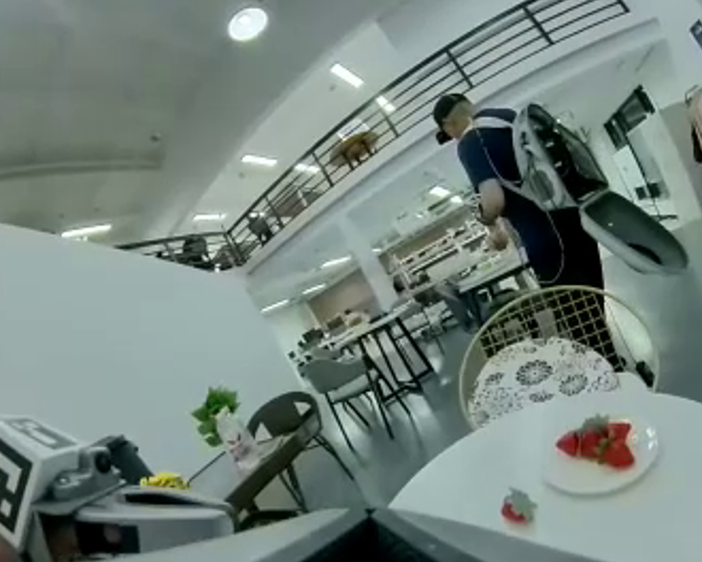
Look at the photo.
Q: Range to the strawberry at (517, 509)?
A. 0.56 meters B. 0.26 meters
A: B. 0.26 meters
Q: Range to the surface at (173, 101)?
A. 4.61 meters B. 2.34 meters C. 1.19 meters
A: A. 4.61 meters
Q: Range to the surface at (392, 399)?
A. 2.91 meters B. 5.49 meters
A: A. 2.91 meters
